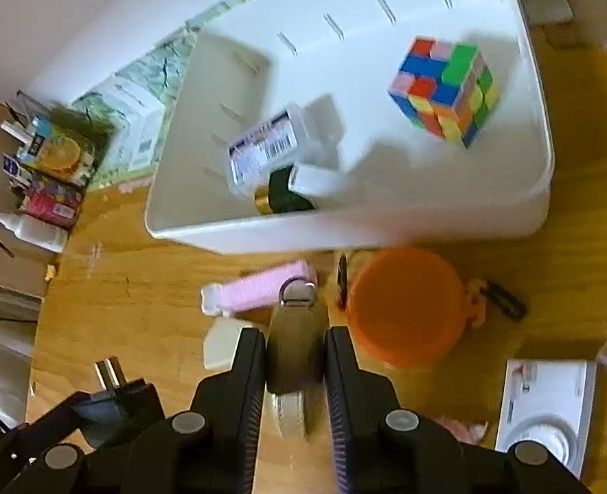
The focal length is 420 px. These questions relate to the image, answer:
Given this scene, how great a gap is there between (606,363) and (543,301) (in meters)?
0.062

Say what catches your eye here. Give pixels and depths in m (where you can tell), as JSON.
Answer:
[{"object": "orange round pouch", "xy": [403, 306], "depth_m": 0.242}, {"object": "small labelled clear box", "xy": [269, 151]}, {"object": "colour cube", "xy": [448, 89], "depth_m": 0.249}]

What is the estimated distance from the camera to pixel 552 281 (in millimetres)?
232

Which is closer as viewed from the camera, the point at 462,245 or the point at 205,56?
the point at 462,245

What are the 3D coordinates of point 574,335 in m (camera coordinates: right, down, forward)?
(0.164, 0.055, 0.215)

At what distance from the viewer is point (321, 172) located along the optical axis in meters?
0.347

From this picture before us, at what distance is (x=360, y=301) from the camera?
25.3 centimetres

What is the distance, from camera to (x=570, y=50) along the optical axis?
0.837 feet

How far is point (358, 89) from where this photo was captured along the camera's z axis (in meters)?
0.362

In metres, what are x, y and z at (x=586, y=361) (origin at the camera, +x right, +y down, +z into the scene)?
(0.157, 0.064, 0.191)

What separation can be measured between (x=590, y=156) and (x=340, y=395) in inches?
9.99

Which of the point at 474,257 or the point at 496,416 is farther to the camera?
the point at 474,257

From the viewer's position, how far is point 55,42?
1.383 ft

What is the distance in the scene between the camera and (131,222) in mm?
518

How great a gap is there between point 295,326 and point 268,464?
0.817ft

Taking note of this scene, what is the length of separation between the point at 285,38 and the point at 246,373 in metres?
0.396

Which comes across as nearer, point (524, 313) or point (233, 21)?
point (524, 313)

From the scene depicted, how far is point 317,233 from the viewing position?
28.5 centimetres
